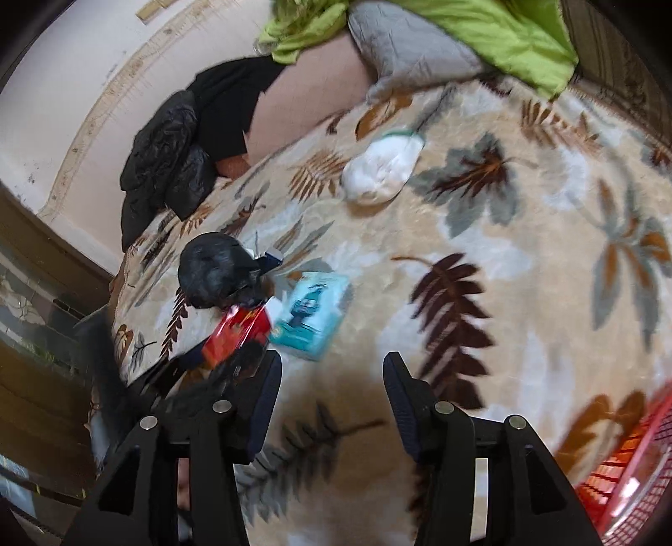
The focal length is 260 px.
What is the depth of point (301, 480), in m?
0.15
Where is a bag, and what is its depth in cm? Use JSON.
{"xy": [214, 269], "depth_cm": 22.6}
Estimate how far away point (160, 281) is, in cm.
40.8
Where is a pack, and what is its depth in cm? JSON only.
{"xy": [237, 332], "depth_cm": 23.1}
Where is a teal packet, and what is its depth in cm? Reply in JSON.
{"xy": [313, 319], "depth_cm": 20.7}
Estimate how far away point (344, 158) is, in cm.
34.8
